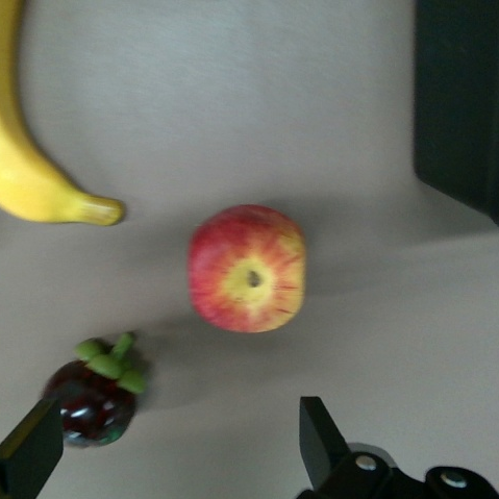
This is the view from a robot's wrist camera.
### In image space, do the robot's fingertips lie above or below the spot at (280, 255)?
In the photo, the robot's fingertips are below the spot at (280, 255).

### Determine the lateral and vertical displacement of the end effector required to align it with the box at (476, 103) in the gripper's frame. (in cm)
Shift 12.2 cm right and 12.4 cm up.

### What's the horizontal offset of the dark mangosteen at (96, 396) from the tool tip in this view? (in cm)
Close to 5.9 cm left.

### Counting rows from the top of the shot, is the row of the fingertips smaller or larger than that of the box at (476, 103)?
The row number is larger for the fingertips.

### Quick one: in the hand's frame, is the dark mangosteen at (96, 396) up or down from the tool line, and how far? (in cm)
Shift 3.2 cm down.

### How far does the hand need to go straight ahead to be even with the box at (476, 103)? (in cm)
About 1.3 cm, forward only.

